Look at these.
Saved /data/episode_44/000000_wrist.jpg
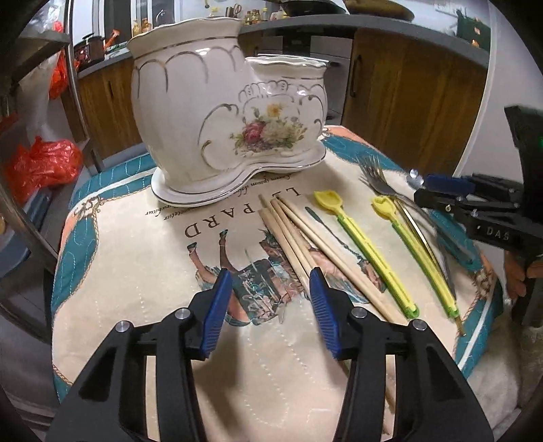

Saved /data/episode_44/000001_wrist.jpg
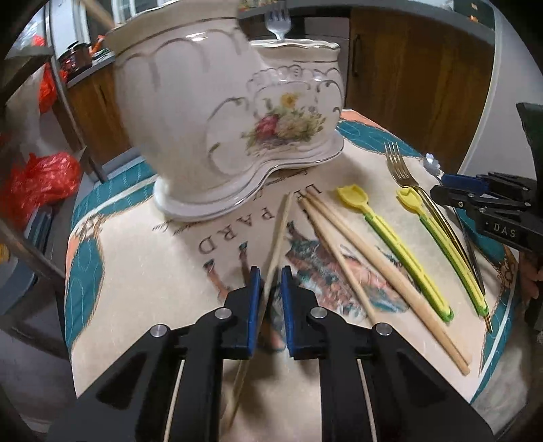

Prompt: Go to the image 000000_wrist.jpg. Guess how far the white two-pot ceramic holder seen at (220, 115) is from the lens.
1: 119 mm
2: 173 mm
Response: 1

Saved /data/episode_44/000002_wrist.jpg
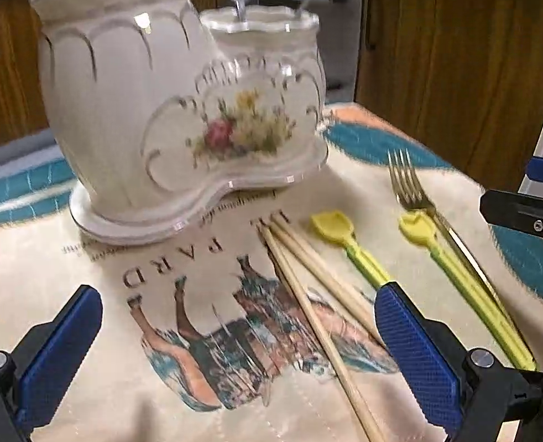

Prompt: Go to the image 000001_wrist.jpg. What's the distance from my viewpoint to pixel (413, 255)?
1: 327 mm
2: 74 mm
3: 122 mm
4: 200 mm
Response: 3

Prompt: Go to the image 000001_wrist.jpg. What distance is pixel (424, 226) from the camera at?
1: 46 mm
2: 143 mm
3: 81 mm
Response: 2

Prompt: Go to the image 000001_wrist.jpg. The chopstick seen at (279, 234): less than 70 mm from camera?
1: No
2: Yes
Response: 1

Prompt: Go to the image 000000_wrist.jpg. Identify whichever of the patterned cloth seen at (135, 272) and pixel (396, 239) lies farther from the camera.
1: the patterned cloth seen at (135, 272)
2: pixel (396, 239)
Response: 2

